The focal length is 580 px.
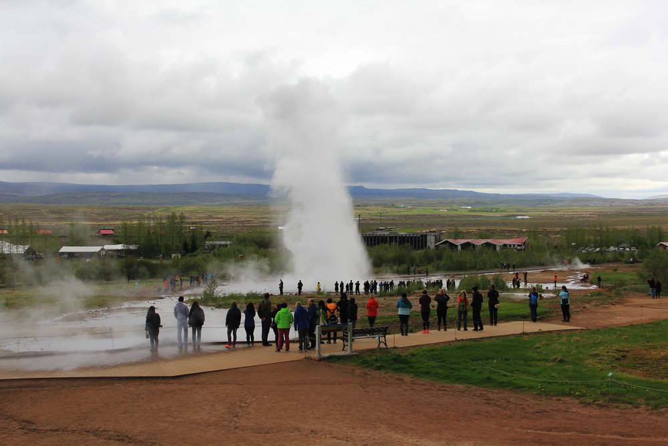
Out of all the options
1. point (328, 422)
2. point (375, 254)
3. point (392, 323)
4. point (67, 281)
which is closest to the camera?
point (328, 422)

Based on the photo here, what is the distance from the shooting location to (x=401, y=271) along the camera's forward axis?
59.8 metres

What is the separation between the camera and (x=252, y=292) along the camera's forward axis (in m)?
39.1

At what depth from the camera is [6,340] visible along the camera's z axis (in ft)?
54.7

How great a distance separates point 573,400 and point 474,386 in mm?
1914

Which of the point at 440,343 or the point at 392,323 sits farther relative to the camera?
the point at 392,323

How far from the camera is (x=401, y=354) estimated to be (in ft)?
44.1

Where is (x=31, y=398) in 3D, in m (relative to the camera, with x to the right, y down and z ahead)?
(-5.52, 3.20, 10.66)

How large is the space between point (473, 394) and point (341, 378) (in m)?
2.67

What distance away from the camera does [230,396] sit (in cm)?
1066

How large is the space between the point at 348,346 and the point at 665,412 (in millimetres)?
7048

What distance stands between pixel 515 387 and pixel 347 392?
3.19m

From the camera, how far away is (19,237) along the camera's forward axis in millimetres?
72688

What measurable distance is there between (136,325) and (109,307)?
52.1ft

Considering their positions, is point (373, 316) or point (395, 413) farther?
point (373, 316)

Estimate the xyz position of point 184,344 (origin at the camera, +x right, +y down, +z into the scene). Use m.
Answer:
(-3.85, 3.12, 15.00)

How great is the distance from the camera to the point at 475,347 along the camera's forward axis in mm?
14188

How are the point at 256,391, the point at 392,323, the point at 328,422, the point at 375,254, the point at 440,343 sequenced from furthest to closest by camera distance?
the point at 375,254, the point at 392,323, the point at 440,343, the point at 256,391, the point at 328,422

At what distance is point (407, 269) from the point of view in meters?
59.5

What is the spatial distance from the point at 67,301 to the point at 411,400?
30104mm

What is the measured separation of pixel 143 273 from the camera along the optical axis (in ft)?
178

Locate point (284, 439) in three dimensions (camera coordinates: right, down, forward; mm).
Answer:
(-709, 3124, 8438)

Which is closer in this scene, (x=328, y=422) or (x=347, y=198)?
(x=328, y=422)
